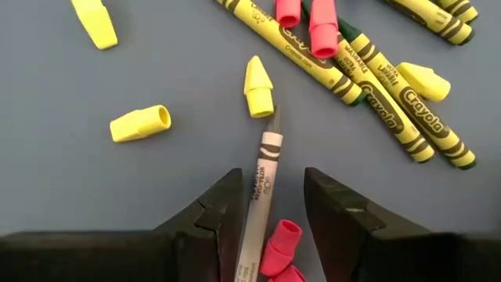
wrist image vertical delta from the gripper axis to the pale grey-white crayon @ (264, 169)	0.8 cm up
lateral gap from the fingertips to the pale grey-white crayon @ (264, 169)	0.5 cm to the left
